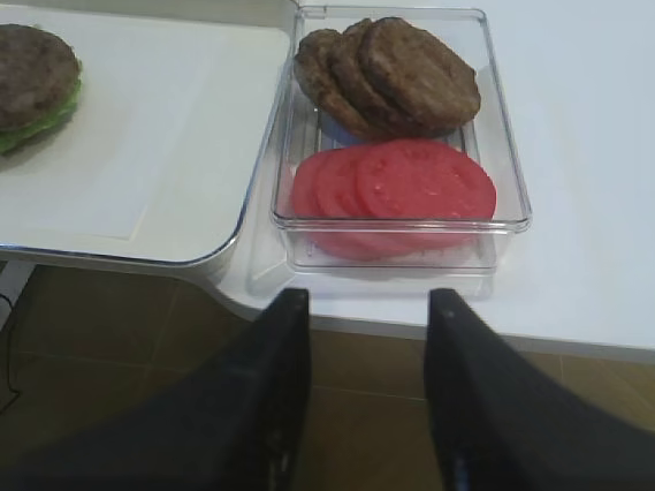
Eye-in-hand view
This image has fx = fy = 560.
the patty near 39,67 forward separation from the jaw tips along the approach axis:
26 cm.
lateral and vertical TCP move to the patty near 39,67:
21 cm left; 2 cm up.
